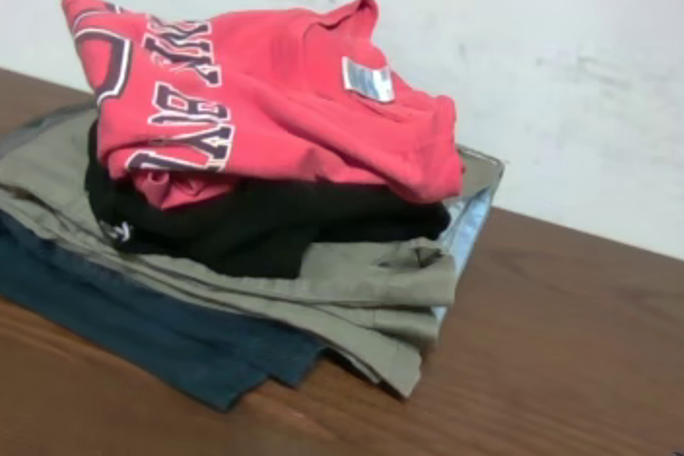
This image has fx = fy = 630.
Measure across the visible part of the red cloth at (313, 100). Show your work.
True size ≈ 21.9 cm
Opposite edges: (98, 100), (449, 100)
Size in pixels = 449 − 98 = 351 px
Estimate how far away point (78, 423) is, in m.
0.295
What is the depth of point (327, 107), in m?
0.373
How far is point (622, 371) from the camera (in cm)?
42.9
